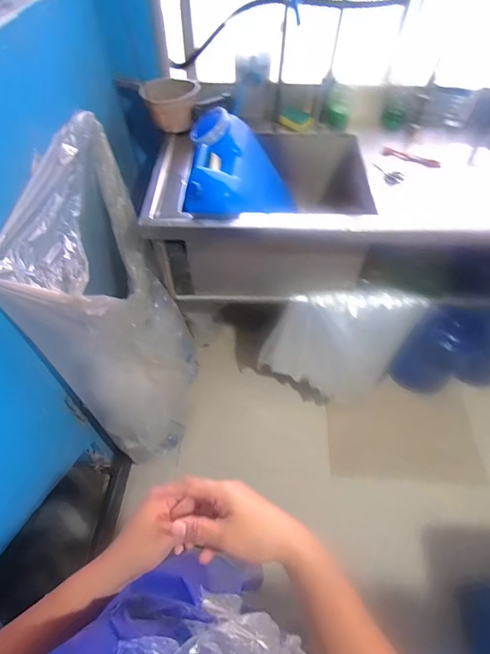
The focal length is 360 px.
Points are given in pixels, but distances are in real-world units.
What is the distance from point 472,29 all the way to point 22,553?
2.154 metres

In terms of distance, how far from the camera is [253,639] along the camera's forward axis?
262 mm

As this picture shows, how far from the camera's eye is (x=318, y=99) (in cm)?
116.0

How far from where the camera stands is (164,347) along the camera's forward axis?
101.3cm

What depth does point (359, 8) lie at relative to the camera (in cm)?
102.8

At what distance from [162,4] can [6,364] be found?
3.725ft

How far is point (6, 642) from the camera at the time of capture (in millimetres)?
329

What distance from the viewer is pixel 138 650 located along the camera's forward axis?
260mm

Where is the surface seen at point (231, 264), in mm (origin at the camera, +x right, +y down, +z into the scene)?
(-37, -176, 1023)

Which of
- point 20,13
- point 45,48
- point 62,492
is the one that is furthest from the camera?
point 62,492

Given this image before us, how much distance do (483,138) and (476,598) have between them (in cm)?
141.8

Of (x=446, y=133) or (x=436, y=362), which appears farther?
(x=436, y=362)

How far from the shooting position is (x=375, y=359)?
1291mm

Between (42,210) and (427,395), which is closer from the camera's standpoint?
(42,210)

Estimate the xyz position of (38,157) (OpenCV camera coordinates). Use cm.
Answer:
(-45.9, -37.7, 81.0)

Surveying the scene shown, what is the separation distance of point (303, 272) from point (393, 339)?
1.397 ft

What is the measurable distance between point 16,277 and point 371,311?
37.55 inches

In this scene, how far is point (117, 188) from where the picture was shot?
102.6cm

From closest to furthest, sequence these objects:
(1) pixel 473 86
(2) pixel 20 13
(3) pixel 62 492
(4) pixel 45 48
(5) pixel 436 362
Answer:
(2) pixel 20 13
(4) pixel 45 48
(1) pixel 473 86
(3) pixel 62 492
(5) pixel 436 362

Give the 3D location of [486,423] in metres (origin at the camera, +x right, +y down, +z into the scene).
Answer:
(0.982, 0.390, 1.480)

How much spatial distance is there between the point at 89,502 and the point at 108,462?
14.8 centimetres

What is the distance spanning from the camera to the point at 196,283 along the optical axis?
1.115 metres

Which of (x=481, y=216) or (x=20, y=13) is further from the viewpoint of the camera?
(x=481, y=216)
